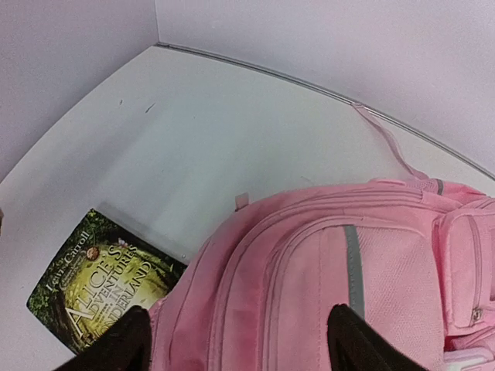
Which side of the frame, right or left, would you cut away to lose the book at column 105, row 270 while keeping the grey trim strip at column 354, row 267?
Left.
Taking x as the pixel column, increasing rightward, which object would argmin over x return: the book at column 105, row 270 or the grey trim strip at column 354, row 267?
The book.
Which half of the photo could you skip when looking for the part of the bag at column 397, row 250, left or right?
Left.
